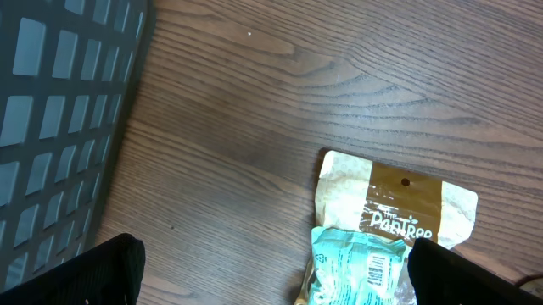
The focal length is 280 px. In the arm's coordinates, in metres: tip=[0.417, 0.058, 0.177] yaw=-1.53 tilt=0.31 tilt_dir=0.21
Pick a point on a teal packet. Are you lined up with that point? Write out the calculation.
Teal packet: at (359, 261)
Going straight down, the gripper lands at: (281, 159)
Gap right in the picture ≈ 0.070 m
Gap up in the picture ≈ -0.079 m
Picture right, in the arm's axes = (cos(yaw), sin(yaw)) = (cos(-1.53), sin(-1.53)) = (0.041, -0.999)
Picture up, in the arm's axes = (-sin(yaw), cos(yaw)) = (0.999, 0.041)
Move = gap right × picture right + gap up × picture up = 0.070 × (0.041, -0.999) + (-0.079) × (0.999, 0.041) = (-0.076, -0.073) m
New position = tip + move = (0.417, 0.058) + (-0.076, -0.073) = (0.341, -0.015) m
Length of the move = √((-0.076)² + (-0.073)²) = 0.105 m
Lined up (within 0.02 m)? 0.105 ≥ 0.02, so no
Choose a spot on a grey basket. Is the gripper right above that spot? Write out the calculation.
Grey basket: at (74, 41)
Going straight down, the gripper lands at: (281, 159)
Gap right in the picture ≈ -0.113 m
Gap up in the picture ≈ 0.084 m
Picture right, in the arm's axes = (cos(yaw), sin(yaw)) = (cos(-1.53), sin(-1.53)) = (0.041, -0.999)
Picture up, in the arm's axes = (-sin(yaw), cos(yaw)) = (0.999, 0.041)
Move = gap right × picture right + gap up × picture up = -0.113 × (0.041, -0.999) + 0.084 × (0.999, 0.041) = (0.079, 0.116) m
New position = tip + move = (0.417, 0.058) + (0.079, 0.116) = (0.496, 0.174) m
Length of the move = √(0.079² + 0.116²) = 0.140 m
Lined up (within 0.02 m)? 0.140 ≥ 0.02, so no
